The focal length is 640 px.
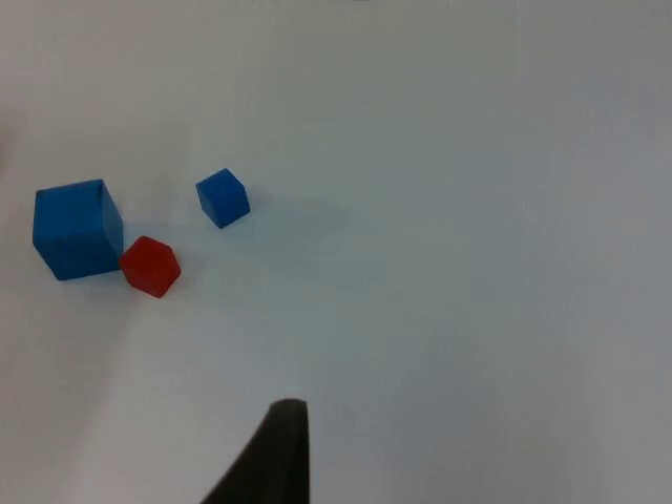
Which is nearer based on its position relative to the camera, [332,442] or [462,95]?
[332,442]

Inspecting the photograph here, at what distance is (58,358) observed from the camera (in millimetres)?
450

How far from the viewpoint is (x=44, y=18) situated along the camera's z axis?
0.691 meters

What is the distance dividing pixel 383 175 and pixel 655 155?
22.5 centimetres

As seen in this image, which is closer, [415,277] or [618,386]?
[618,386]

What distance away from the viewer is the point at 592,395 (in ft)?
1.360

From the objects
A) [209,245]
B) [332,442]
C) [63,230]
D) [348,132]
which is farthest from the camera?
[348,132]

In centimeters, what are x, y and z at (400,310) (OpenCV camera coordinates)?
(4.7, 2.9, 45.9)

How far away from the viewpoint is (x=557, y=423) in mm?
404

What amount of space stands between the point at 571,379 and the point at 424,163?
218 mm

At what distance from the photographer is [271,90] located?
60.7 cm

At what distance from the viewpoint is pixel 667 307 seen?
450mm

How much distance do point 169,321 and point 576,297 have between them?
0.958 ft

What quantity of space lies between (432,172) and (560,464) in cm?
25.4

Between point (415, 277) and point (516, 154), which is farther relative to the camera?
point (516, 154)

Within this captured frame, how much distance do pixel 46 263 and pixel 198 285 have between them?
0.357ft

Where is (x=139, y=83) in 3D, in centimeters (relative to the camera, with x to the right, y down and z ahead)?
(-18.8, -18.0, 62.0)

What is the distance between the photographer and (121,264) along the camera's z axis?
0.460 metres

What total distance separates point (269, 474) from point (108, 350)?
15.55 inches

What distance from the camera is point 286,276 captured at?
481mm

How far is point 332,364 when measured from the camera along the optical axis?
43.6cm

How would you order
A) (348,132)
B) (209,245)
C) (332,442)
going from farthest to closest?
1. (348,132)
2. (209,245)
3. (332,442)

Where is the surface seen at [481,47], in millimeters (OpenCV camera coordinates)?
(143, -217, 629)
